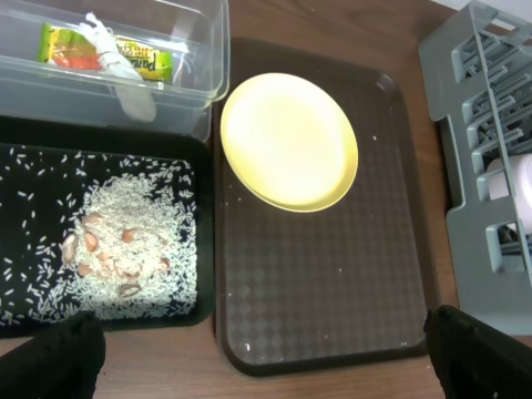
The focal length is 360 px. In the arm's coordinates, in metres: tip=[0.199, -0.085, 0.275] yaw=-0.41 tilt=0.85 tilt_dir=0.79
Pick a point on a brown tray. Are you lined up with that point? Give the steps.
Brown tray: at (348, 299)
Spot straight below the gripper: (146, 320)
Offset right in the image ≈ 0.229 m
Offset up in the image ≈ 0.025 m
Image right, in the arm's axes = (cos(yaw), sin(yaw)) = (cos(-0.41), sin(-0.41)) = (0.917, -0.399)
Image up, in the arm's axes = (-sin(yaw), cos(yaw)) = (0.399, 0.917)
Move = offset right × image right + offset up × image up = 0.229 × (0.917, -0.399) + 0.025 × (0.399, 0.917) = (0.220, -0.068) m
Goal = tip + move = (0.199, -0.085) + (0.220, -0.068) = (0.419, -0.153) m
Distance to move = √(0.220² + (-0.068)²) = 0.230 m
Lined up (within 0.02 m)? 0.230 ≥ 0.02, so no
